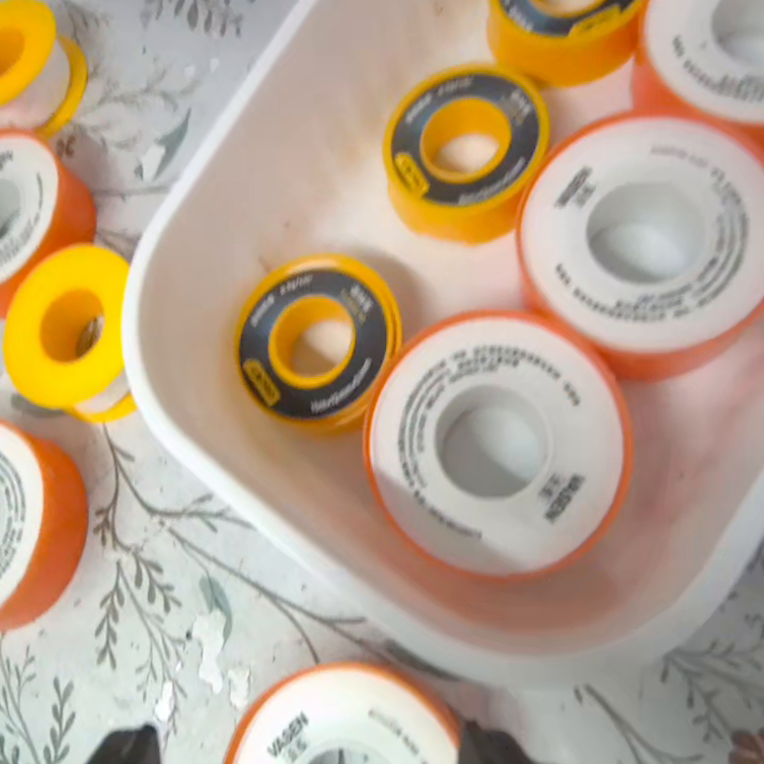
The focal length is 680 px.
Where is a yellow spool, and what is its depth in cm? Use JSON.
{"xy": [66, 307], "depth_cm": 25.6}
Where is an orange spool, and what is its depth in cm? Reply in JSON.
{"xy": [5, 206], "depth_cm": 28.5}
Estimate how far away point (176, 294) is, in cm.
19.9
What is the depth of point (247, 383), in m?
0.222
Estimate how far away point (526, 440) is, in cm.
21.1
